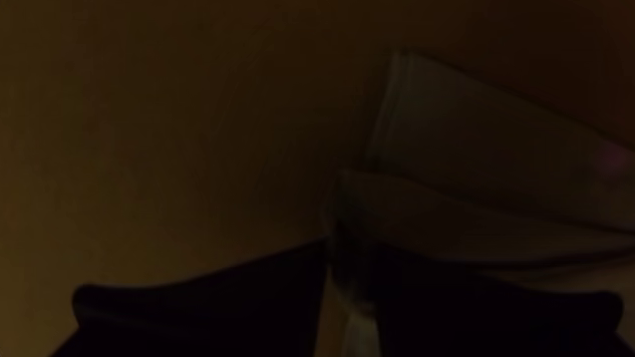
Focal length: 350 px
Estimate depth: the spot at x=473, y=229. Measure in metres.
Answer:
Roughly 0.124 metres.
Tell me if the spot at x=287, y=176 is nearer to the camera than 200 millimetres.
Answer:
Yes.
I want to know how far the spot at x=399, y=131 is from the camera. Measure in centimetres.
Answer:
Roughly 14.3 centimetres.
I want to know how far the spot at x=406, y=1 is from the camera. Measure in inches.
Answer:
Roughly 6.3 inches.
